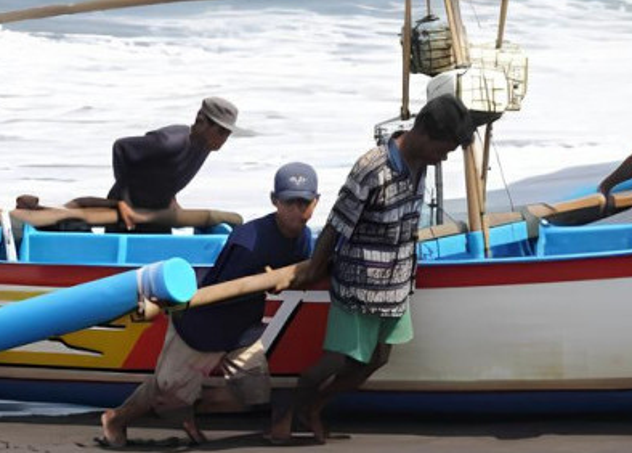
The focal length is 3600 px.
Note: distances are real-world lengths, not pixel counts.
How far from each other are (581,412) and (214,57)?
27.0 meters

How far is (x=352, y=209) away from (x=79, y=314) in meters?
1.07

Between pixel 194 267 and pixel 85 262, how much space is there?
245 centimetres

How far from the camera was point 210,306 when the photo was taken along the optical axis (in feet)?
44.9

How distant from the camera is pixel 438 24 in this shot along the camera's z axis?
14858 mm

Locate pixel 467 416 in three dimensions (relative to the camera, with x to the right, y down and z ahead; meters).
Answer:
(0.63, 0.79, 15.01)

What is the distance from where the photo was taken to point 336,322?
13.7 metres

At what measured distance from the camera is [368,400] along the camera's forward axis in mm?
14828

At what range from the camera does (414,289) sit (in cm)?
1427

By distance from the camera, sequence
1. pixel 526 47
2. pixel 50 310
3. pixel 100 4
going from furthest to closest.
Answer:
1. pixel 526 47
2. pixel 100 4
3. pixel 50 310

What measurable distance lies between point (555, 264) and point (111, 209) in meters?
3.93

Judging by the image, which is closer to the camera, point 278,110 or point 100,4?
point 100,4

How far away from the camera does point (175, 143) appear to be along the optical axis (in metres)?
17.0

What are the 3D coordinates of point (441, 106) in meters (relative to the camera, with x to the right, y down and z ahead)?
(0.45, -0.42, 12.81)

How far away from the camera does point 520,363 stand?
46.9 feet

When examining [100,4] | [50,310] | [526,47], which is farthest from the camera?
[526,47]

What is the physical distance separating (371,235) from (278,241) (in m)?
0.49

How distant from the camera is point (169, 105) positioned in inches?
1410

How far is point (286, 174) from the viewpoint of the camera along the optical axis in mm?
13280

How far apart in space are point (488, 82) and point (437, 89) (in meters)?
0.23

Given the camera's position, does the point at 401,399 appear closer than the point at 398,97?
Yes

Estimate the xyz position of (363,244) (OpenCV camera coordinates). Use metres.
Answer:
(0.18, 0.07, 13.35)

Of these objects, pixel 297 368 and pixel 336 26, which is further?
pixel 336 26
